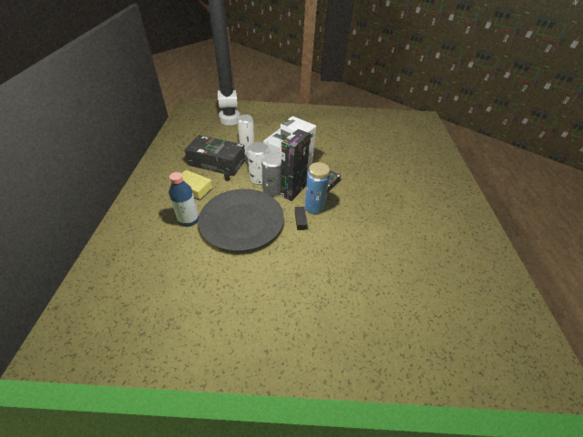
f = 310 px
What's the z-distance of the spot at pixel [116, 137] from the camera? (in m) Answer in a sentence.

The spot at pixel [116, 137] has a depth from the camera of 1.068 m.

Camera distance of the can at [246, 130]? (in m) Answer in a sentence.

Seen from the camera, the can at [246, 130] lies at a depth of 1.034 m.

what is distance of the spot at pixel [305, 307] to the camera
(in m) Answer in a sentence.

The spot at pixel [305, 307] has a depth from the camera of 0.711 m.

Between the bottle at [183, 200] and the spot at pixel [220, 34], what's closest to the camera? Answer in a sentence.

Of the bottle at [183, 200] and the spot at pixel [220, 34], the one in front from the camera's view is the bottle at [183, 200].

